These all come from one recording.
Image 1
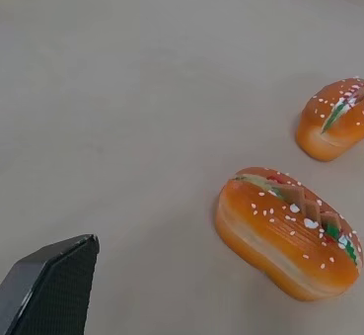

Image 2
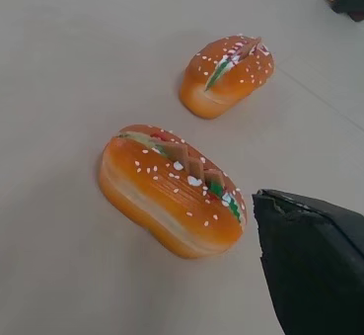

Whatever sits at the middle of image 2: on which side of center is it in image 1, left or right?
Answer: Right.
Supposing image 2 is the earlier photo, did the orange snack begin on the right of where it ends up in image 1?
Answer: No.
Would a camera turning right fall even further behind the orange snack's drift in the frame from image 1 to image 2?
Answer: Yes.
